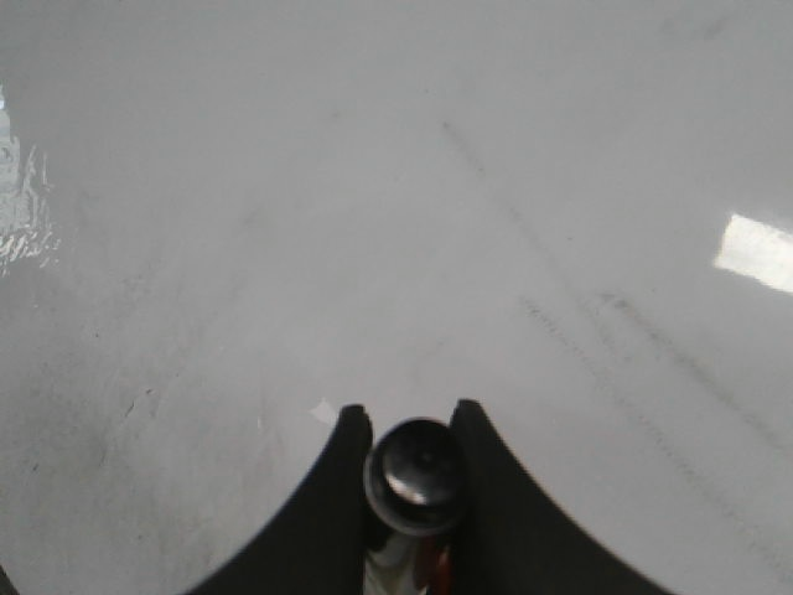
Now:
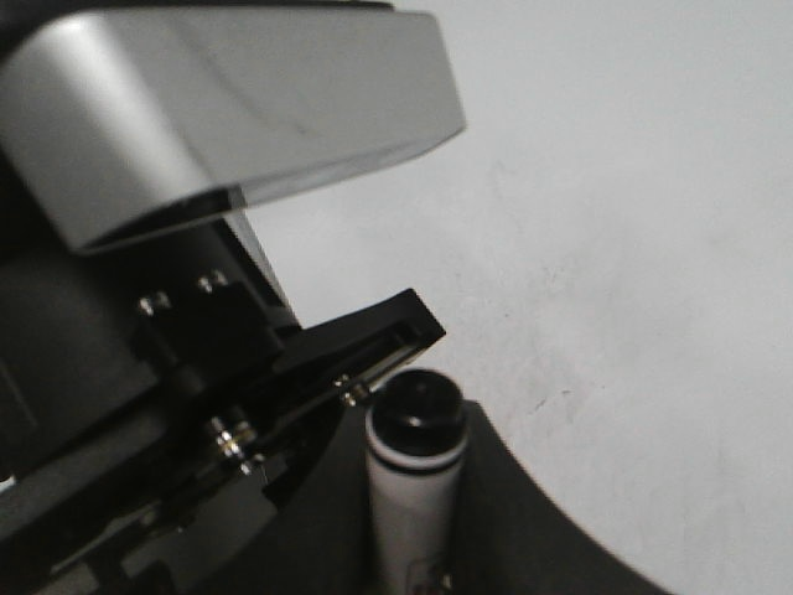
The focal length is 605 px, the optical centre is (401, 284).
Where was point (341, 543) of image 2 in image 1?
on the gripper
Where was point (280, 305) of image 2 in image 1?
moved
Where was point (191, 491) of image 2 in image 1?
out of view
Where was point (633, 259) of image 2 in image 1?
[193, 253]
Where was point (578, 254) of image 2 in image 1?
[151, 260]
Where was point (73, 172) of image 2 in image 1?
out of view
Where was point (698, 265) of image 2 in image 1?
[239, 245]
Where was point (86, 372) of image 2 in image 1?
moved
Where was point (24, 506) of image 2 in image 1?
out of view
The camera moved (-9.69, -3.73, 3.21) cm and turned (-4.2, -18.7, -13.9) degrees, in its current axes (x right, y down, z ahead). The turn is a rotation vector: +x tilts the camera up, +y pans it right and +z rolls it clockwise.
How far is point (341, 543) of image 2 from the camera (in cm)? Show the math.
In image 1: it moves with the camera, so can't triangulate
Estimated depth ≈ 7.5 cm
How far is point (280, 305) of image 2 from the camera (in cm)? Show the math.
In image 1: it moved, so can't triangulate
Estimated depth ≈ 13.5 cm
